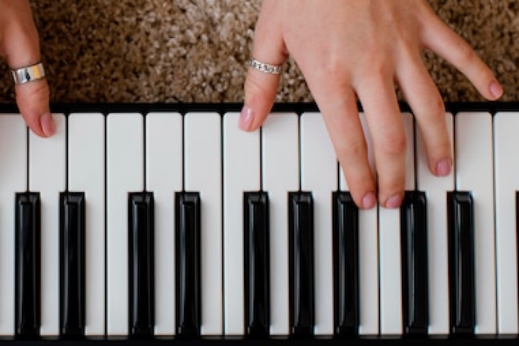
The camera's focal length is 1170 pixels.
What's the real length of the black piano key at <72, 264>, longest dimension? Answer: ~8.6 centimetres
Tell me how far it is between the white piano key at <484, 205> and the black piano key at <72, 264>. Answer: ~25.3 centimetres
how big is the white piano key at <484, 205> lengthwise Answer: ~13.5 centimetres
